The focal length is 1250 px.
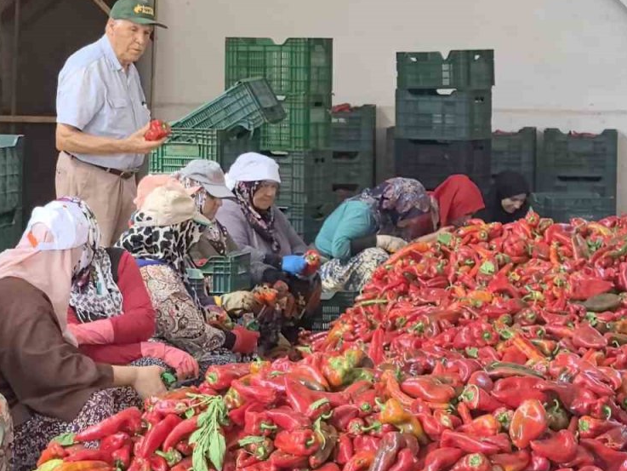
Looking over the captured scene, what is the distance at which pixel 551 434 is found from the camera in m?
2.76

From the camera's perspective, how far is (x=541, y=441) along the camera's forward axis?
2.73m

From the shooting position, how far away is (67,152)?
5.77 m

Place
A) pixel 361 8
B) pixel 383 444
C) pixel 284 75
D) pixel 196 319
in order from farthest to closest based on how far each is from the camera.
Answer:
pixel 361 8 > pixel 284 75 > pixel 196 319 > pixel 383 444

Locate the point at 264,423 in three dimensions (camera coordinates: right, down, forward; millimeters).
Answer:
(-110, 421, 2811)

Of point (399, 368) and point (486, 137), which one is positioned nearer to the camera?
point (399, 368)

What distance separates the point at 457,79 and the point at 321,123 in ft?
3.23

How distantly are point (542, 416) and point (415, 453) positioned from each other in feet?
0.96

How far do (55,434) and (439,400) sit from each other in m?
1.60

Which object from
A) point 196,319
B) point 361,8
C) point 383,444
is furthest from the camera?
point 361,8

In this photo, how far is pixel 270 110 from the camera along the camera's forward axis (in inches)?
275

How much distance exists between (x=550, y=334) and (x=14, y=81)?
7516mm

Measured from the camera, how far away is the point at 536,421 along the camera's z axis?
2.72 meters

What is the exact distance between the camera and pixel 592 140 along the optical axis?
9684 millimetres

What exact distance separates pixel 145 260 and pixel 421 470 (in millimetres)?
2476

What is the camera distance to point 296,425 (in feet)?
9.14

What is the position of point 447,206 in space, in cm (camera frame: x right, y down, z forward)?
(85, -18, 783)

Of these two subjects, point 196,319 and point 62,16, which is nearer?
point 196,319

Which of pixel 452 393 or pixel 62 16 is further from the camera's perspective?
pixel 62 16

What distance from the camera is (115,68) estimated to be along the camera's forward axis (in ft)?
19.1

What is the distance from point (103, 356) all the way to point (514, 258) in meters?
1.53

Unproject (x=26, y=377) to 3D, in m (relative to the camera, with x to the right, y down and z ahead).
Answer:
(-0.88, 0.44, 3.92)

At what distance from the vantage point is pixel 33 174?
10.7 m
